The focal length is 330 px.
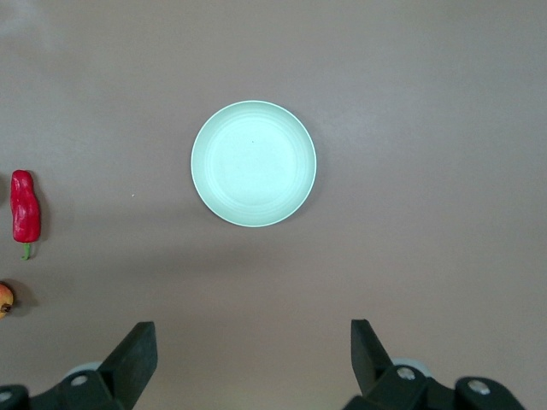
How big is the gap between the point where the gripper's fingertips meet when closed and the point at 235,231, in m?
0.47

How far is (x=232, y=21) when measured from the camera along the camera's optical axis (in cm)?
58.3

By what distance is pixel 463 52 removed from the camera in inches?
22.91

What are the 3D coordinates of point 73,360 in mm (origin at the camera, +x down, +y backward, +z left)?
(318, -677, 419)

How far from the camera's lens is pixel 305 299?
649 mm

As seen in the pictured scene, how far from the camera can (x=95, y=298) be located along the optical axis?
658mm

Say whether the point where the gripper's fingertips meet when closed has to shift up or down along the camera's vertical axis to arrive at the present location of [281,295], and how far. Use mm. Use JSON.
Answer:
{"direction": "down", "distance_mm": 114}

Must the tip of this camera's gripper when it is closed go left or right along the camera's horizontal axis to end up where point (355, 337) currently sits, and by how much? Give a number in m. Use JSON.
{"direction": "right", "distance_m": 0.045}

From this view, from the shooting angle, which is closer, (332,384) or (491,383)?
(491,383)

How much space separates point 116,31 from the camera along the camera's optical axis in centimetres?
58.9

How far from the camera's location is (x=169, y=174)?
0.62m

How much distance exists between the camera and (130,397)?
0.12m

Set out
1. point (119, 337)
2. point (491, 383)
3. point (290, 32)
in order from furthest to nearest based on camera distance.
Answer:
1. point (119, 337)
2. point (290, 32)
3. point (491, 383)

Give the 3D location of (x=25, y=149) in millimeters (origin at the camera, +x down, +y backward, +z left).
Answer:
(-107, -622, 475)

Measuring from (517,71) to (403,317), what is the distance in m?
0.50

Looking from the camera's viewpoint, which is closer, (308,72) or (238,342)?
(308,72)

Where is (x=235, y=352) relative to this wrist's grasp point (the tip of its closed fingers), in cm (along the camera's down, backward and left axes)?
(23.6, -50.3, 7.0)

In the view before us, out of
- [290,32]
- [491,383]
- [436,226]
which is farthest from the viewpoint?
[436,226]

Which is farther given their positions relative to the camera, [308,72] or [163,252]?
[163,252]

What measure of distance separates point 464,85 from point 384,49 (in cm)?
16.0

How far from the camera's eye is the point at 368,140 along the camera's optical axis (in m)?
0.61

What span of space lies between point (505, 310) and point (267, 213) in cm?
50.7

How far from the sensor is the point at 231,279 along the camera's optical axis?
0.65 metres

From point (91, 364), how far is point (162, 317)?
18.8cm

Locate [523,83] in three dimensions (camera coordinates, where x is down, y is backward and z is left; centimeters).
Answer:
(-22.0, -58.6, -44.3)

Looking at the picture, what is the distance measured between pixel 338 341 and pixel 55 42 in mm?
775

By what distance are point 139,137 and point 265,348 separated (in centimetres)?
47.9
